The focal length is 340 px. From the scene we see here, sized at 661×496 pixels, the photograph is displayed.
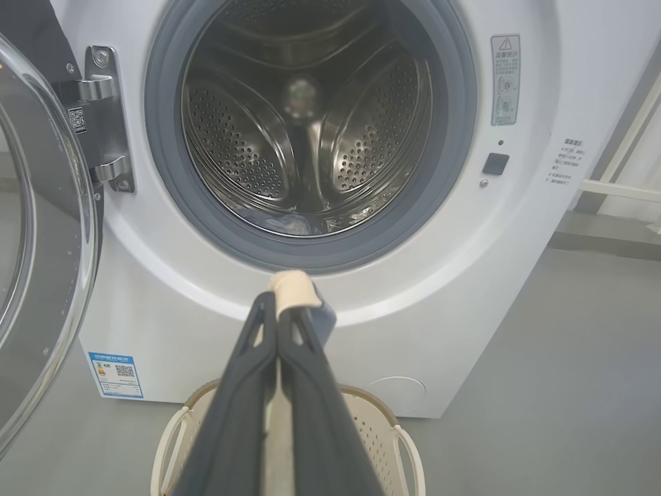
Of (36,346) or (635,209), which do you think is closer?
(36,346)

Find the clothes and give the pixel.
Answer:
(295, 286)

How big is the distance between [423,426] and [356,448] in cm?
62.8

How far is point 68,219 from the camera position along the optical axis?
19.1cm

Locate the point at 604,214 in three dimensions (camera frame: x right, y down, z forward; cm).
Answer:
(115.9, -14.3, 153.7)

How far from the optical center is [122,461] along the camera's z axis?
46.5 cm

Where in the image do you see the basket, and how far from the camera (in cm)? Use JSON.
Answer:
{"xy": [391, 441], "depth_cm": 45.0}

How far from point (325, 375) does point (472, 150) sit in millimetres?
359

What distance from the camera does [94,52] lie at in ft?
0.867

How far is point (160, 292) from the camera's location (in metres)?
0.393

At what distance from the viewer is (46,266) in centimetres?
20.3

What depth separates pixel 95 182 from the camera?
28.8 cm

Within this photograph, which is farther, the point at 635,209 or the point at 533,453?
the point at 635,209

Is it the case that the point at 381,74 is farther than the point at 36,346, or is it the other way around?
the point at 381,74

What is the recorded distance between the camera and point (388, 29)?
0.359m

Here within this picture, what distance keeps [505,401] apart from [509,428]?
5.6 cm

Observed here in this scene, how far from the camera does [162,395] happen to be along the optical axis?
1.652 ft

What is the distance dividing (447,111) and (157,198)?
31.7 centimetres

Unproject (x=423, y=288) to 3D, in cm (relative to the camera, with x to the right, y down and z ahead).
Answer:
(11.6, 5.2, 44.5)
